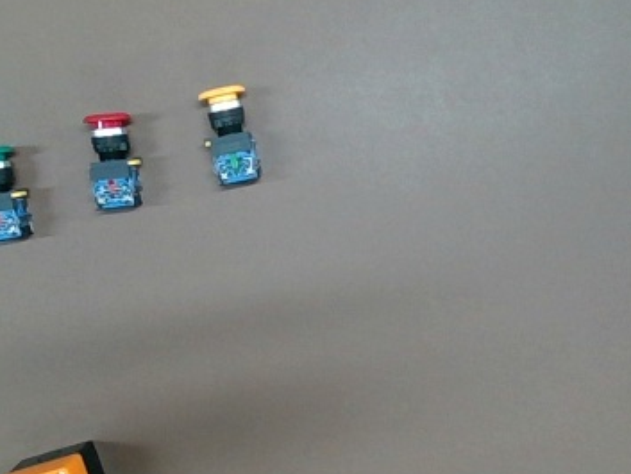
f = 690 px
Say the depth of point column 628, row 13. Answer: 57.6 centimeters
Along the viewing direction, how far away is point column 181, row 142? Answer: 59.6 centimeters
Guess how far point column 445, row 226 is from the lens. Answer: 59.5 centimeters
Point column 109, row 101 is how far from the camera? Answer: 59.5 centimeters
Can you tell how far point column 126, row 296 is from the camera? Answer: 60.8 centimeters
